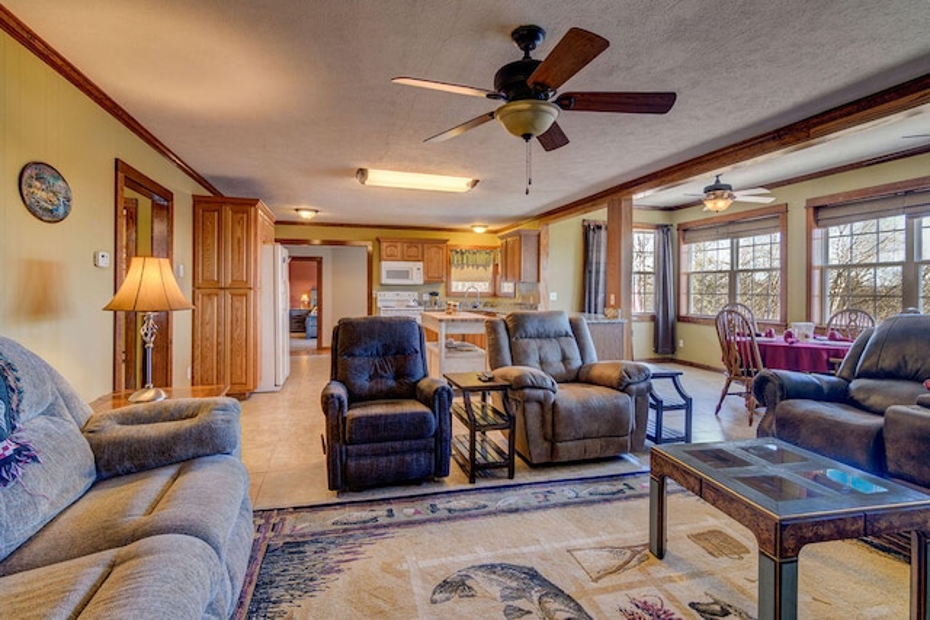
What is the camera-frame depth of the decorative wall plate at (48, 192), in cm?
247.7
